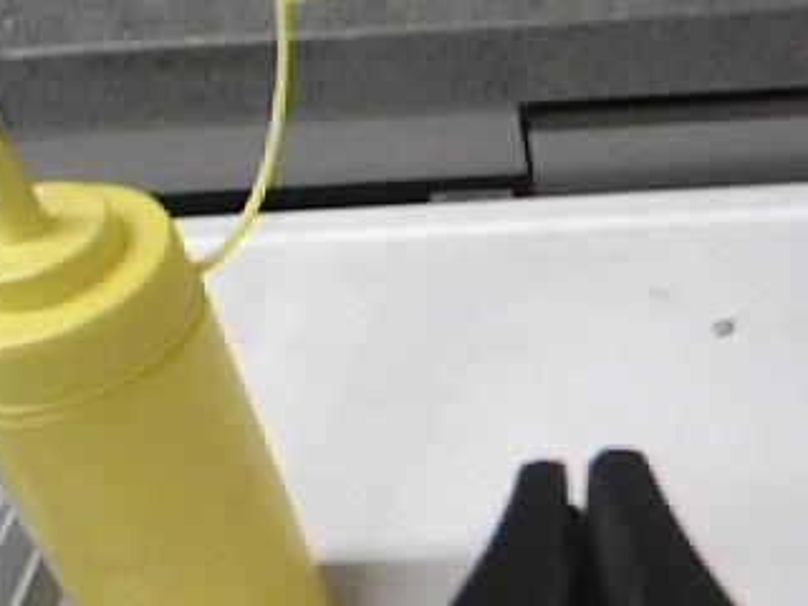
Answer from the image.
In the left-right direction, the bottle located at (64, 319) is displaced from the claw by 11.5 cm to the left.
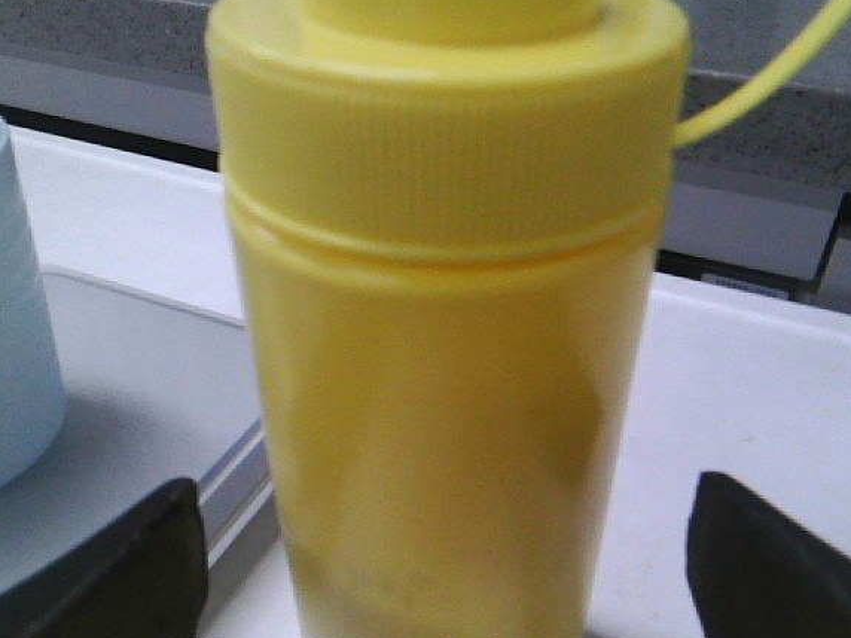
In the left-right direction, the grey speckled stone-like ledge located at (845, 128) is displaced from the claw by 14.9 cm to the right.
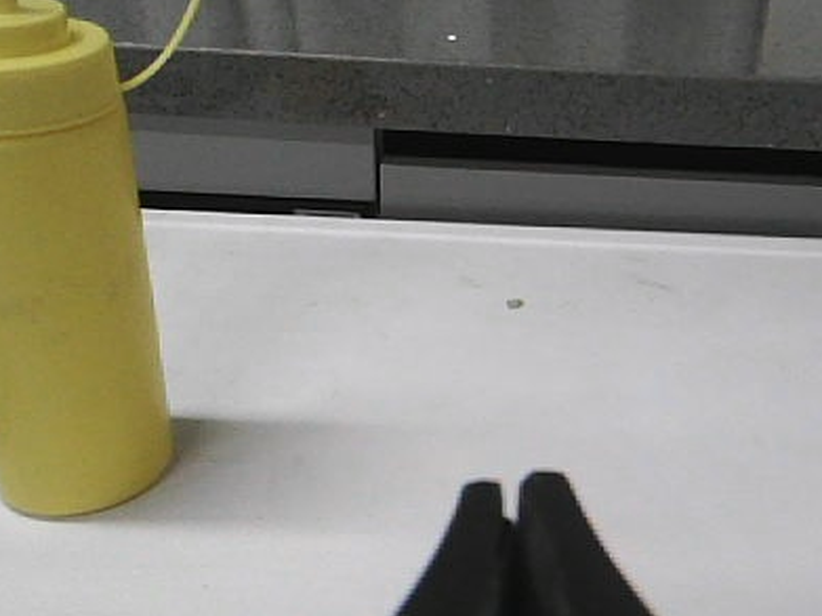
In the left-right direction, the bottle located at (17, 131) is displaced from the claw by 14.5 cm to the left.
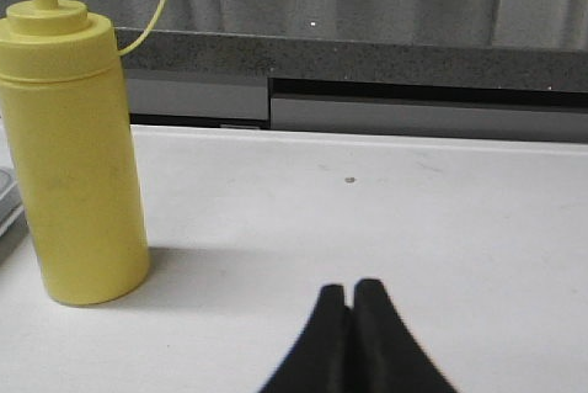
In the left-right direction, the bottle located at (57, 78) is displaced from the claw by 14.6 cm to the left.
